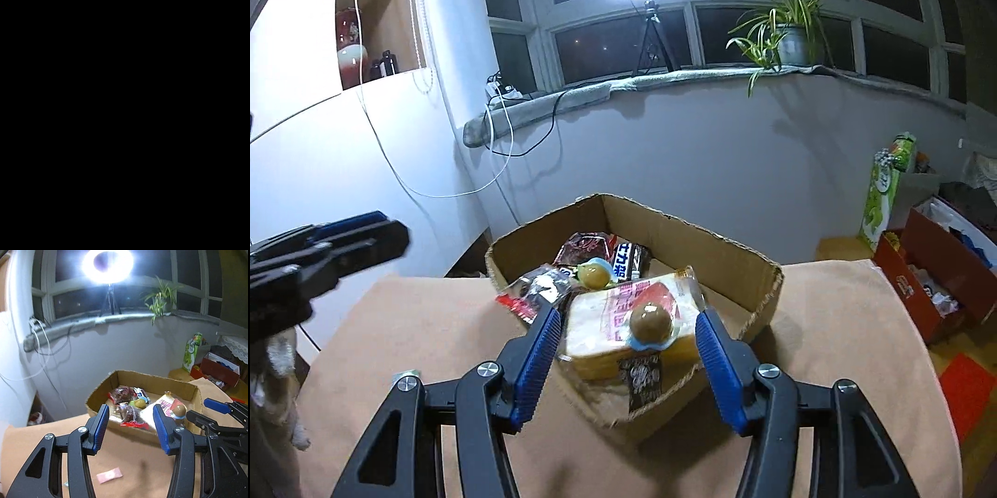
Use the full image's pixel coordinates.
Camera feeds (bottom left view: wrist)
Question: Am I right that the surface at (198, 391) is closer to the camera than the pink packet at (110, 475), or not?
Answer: No.

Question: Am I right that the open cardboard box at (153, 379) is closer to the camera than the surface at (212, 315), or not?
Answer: Yes.

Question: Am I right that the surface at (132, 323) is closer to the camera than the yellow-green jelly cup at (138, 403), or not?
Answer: No.

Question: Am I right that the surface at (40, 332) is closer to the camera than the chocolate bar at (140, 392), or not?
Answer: No.

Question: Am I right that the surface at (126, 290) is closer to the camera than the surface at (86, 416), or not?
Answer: No.

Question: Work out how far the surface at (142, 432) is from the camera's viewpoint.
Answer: About 19.5 centimetres from the camera.

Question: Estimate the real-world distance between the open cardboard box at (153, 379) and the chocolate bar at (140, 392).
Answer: About 5.2 centimetres, straight-line.

